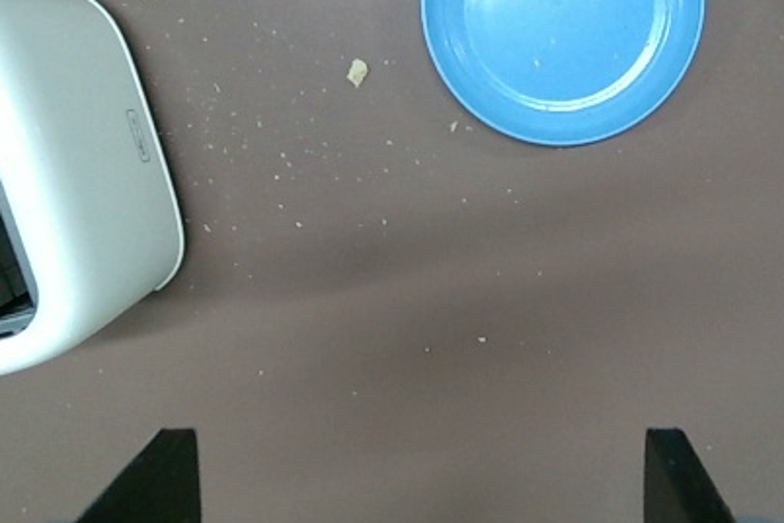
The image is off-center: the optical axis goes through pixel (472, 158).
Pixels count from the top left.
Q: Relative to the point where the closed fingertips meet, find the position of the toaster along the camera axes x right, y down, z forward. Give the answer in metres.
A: [-0.240, -0.100, 0.237]
